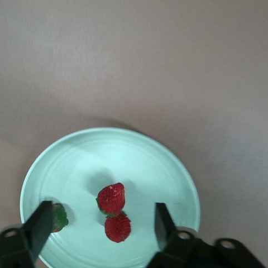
Along the direction of approach, how far does the plate at (76, 162) lie ahead of the tips?
=> 0.085 metres.
In this wrist-cam shot, is the plate at (76, 162) on the left or the right side of the fingers?
=> Left.
